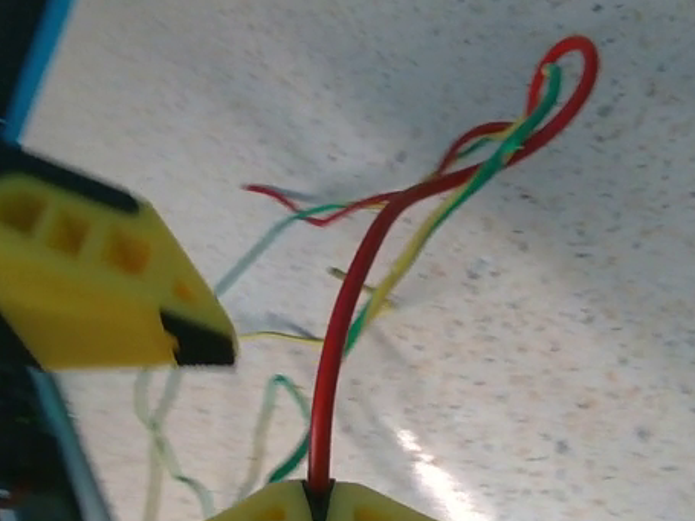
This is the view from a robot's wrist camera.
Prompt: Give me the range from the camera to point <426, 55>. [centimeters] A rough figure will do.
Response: Around 27 centimeters.

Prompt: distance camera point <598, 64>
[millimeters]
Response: Estimated at 220 millimeters.

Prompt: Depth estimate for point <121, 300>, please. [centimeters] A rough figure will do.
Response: 12 centimeters or so.

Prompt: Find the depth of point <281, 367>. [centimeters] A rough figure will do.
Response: Depth: 30 centimeters.

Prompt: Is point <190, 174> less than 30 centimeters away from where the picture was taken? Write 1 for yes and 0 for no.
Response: 0

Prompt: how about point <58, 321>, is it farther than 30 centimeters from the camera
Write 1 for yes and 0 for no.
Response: 0

